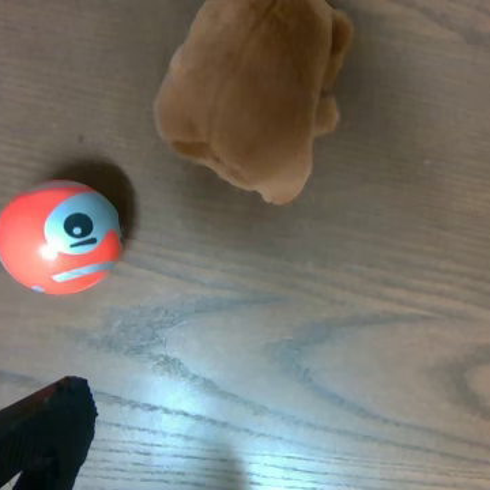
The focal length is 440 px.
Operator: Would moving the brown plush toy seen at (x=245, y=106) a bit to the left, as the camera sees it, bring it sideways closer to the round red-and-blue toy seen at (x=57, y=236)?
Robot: Yes
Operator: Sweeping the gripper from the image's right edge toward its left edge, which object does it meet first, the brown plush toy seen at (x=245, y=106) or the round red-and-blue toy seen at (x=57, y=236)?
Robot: The brown plush toy
